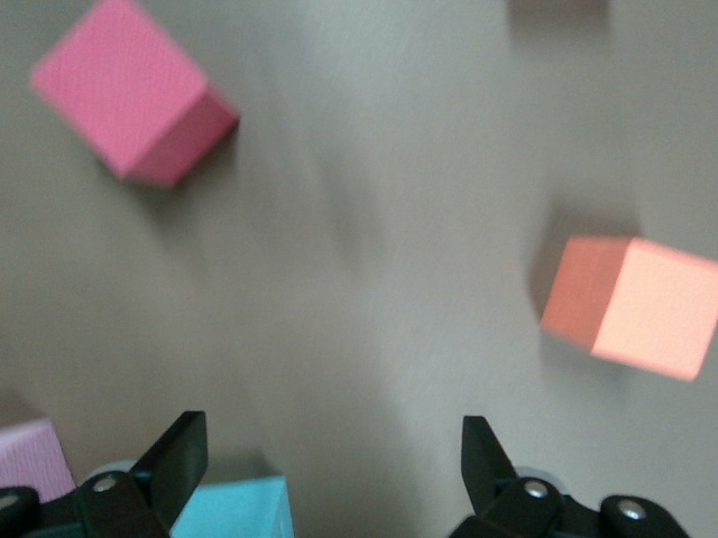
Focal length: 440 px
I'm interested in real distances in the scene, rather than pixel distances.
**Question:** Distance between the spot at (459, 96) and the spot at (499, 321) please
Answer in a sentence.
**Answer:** distance from the spot at (459, 96) to the spot at (499, 321) is roughly 14.3 centimeters

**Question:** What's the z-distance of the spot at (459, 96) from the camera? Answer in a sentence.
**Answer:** Relative to the camera, the spot at (459, 96) sits at a depth of 26.4 centimeters.

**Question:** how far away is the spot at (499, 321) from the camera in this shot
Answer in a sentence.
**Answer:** From the lens, the spot at (499, 321) is about 28.2 centimeters away.

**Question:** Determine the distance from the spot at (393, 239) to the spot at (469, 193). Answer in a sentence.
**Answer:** The real-world distance between the spot at (393, 239) and the spot at (469, 193) is approximately 5.6 centimeters.

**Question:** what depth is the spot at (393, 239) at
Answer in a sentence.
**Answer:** The spot at (393, 239) lies at roughly 27.3 centimeters from the camera.

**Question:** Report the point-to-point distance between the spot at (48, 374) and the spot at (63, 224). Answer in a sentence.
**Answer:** Taking depth into account, the spot at (48, 374) and the spot at (63, 224) are 9.7 centimeters apart.

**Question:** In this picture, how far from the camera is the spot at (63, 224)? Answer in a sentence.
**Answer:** The spot at (63, 224) has a depth from the camera of 26.4 centimeters.

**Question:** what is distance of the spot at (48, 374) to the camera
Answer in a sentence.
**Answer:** The depth of the spot at (48, 374) is 27.4 centimeters.

